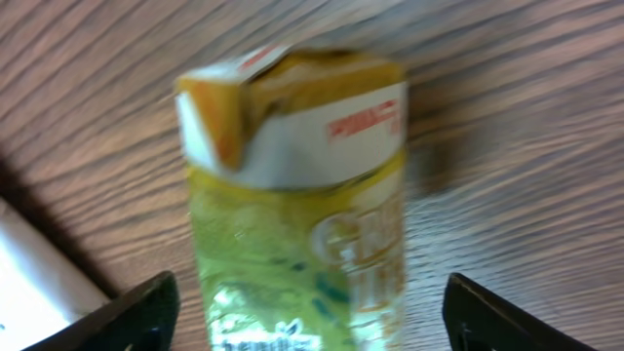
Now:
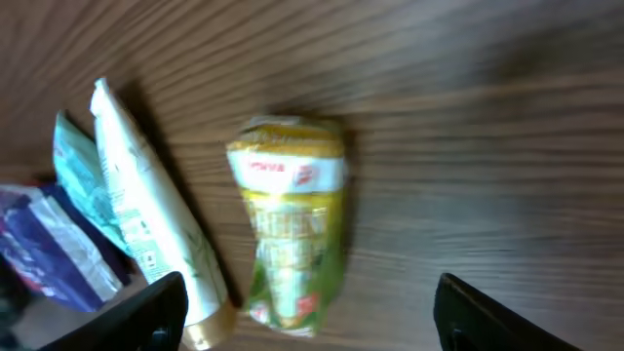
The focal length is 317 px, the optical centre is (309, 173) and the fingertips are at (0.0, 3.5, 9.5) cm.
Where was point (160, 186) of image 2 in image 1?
[25, 255]
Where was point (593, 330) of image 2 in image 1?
out of view
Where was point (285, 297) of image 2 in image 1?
out of view
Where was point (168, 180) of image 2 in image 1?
[36, 240]
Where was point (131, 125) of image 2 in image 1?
out of view
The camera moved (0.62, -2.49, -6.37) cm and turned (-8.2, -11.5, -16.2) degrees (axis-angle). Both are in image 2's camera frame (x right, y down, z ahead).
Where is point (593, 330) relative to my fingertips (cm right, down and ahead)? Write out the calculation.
Match in image 1: out of view, so can't triangulate
Depth ≈ 15.4 cm
Right of the camera = (x - centre x) × depth / focal length = (593 - 309) × 15.4 / 317 = 13.8 cm
Down from the camera = (y - centre y) × depth / focal length = (330 - 173) × 15.4 / 317 = 7.6 cm
From the fingertips = (right, down, depth) - fingertips = (13.8, 7.6, 15.4) - (0.0, 3.5, 9.5) = (13.8, 4.1, 5.9) cm
Would closing now pinch that exact spot? no
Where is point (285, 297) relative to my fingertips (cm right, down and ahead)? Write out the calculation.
Match in image 1: out of view, so can't triangulate
Depth ≈ 17.3 cm
Right of the camera = (x - centre x) × depth / focal length = (285 - 309) × 17.3 / 317 = -1.3 cm
Down from the camera = (y - centre y) × depth / focal length = (297 - 173) × 17.3 / 317 = 6.8 cm
From the fingertips = (right, down, depth) - fingertips = (-1.3, 6.8, 17.3) - (0.0, 3.5, 9.5) = (-1.3, 3.3, 7.8) cm
Would closing now pinch that exact spot? no
